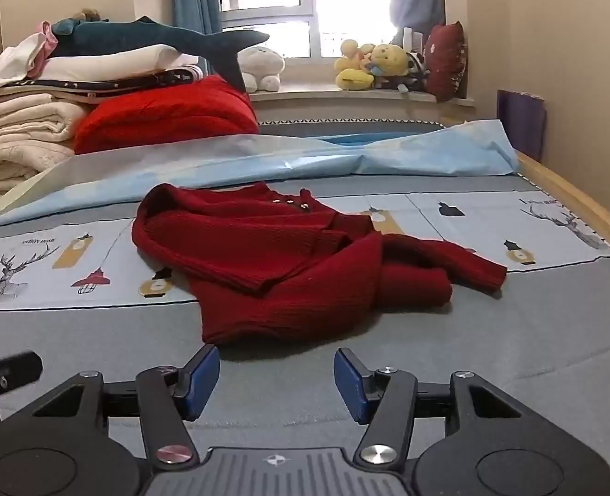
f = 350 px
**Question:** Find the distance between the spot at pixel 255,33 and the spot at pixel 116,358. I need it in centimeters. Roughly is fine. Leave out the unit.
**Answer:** 99

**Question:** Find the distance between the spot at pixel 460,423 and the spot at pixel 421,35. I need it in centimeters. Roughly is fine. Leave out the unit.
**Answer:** 207

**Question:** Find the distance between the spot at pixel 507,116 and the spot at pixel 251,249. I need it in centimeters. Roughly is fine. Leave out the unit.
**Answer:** 127

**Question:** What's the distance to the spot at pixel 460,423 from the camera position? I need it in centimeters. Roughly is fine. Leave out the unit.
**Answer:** 6

